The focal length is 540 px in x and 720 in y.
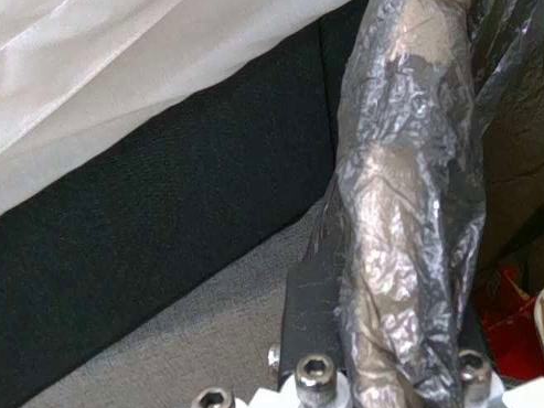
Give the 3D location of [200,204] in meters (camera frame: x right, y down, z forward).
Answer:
(-0.051, 0.000, 0.401)

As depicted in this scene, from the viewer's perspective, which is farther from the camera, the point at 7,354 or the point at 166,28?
the point at 7,354

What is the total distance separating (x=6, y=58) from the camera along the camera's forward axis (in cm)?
22.4

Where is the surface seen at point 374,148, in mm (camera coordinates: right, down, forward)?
(21, -8, 107)

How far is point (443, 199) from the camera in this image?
0.346ft

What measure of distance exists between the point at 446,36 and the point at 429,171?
0.077 ft

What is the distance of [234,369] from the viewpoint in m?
0.50

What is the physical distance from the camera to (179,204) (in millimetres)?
392

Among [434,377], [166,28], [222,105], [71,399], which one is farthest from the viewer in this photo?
[71,399]

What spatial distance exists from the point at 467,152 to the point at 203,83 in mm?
244

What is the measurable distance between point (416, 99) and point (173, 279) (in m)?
0.34

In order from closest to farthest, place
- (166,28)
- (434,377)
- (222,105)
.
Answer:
(434,377)
(166,28)
(222,105)

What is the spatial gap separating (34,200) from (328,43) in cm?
20.3

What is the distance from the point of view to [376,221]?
0.336ft

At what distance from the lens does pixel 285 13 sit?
0.33 meters

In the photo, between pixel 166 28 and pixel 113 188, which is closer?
pixel 166 28

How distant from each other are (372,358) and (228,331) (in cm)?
38.9

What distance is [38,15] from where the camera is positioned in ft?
0.71

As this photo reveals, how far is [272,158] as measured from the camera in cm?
40.4

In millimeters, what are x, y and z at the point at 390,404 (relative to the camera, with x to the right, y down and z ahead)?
(21, 27, 95)

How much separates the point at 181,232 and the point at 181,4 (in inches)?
6.42

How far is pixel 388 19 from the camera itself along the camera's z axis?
115 millimetres

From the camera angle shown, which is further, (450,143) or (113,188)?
(113,188)
